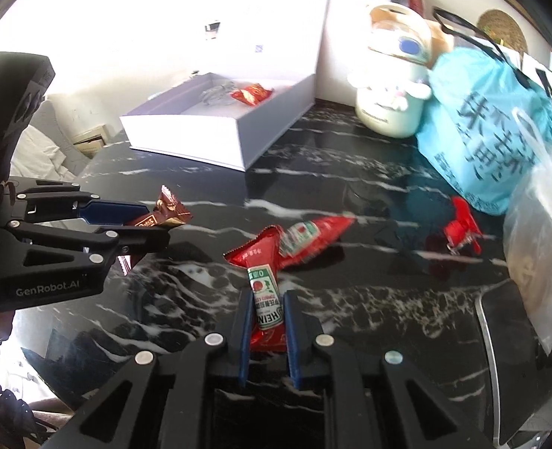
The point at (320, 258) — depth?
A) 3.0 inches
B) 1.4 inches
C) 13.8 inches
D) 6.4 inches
D
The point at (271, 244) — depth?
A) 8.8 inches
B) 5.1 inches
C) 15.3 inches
B
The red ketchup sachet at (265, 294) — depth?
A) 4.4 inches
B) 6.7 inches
A
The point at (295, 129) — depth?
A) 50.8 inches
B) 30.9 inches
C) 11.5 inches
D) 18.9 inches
C
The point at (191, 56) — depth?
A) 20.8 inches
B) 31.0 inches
A
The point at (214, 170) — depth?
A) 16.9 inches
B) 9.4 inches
B
